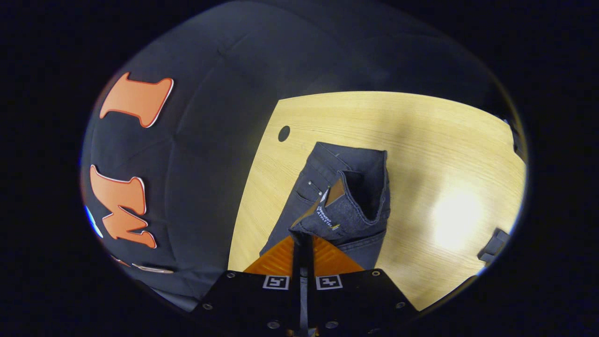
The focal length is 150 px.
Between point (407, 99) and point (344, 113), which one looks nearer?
point (407, 99)

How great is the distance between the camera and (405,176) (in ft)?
0.585

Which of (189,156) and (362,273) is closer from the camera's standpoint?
(362,273)

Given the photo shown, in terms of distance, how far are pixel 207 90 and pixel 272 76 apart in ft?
0.786

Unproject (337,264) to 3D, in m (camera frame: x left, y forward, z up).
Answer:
(-0.025, 0.081, -0.071)

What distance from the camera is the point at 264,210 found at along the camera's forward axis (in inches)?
16.12

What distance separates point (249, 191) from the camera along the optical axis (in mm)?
505

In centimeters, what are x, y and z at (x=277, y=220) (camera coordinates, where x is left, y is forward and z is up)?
(5.8, 35.5, -13.7)

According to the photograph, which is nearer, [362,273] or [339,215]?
[362,273]

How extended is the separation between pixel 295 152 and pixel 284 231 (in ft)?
0.714

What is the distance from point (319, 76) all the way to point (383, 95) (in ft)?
1.232

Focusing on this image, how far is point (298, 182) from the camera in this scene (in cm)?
32.4

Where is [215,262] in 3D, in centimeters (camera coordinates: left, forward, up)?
(43.5, 53.8, -52.8)

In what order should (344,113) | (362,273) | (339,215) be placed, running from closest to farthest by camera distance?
(362,273), (339,215), (344,113)

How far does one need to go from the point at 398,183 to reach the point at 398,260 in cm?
13.4

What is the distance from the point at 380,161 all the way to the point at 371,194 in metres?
0.059

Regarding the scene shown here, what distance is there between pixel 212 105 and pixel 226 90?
70 millimetres

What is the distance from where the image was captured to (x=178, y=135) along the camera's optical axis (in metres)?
0.305

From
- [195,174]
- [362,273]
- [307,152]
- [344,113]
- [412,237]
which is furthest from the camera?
[195,174]

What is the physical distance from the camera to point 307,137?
348 millimetres

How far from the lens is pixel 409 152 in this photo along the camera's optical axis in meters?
0.179

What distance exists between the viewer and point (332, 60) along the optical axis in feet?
1.375

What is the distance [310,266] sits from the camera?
79 mm
